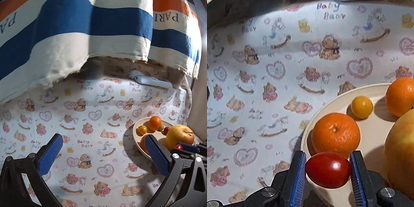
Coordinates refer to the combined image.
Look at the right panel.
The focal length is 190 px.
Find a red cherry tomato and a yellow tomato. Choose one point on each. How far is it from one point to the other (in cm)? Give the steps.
Red cherry tomato: at (328, 170), depth ≈ 10.7 cm
Yellow tomato: at (362, 107), depth ≈ 22.9 cm
Offset in the image plane ≈ 5.5 cm
Depth offset = 22.9 - 10.7 = 12.2 cm
Total distance = sqrt(offset in the image plane^2 + depth offset^2) = sqrt(5.5^2 + 12.2^2) = 13.4 cm
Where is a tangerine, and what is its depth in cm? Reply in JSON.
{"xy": [335, 135], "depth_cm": 17.9}
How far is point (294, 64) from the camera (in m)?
0.28
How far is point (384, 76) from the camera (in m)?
0.25
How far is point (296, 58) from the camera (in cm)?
27.1
